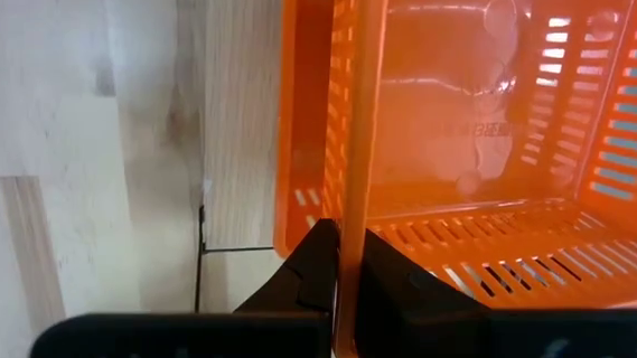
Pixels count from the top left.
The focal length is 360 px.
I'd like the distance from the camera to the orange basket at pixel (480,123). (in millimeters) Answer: approx. 195 mm
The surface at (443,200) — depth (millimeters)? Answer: approx. 201 mm
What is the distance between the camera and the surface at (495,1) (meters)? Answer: approx. 0.179 m
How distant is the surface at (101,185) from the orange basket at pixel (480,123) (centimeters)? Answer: approx. 21.4 cm
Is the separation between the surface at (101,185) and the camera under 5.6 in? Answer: nope
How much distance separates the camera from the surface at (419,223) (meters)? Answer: approx. 0.188 m
